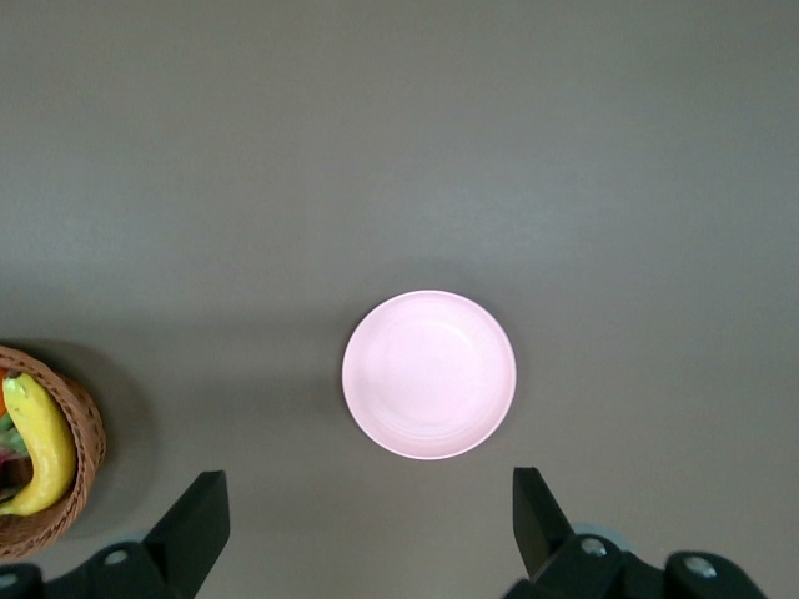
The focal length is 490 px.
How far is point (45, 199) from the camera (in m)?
0.56
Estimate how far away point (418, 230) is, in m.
0.56
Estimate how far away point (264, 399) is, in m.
0.58
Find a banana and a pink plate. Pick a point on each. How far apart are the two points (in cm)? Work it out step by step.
Banana: pixel (38, 417), depth ~ 50.6 cm
Pink plate: pixel (428, 373), depth ~ 56.7 cm
Offset in the image plane ~ 41.8 cm
Depth offset = 56.7 - 50.6 = 6.1 cm
Total distance = sqrt(offset in the image plane**2 + depth offset**2) = sqrt(41.8**2 + 6.1**2) = 42.2 cm
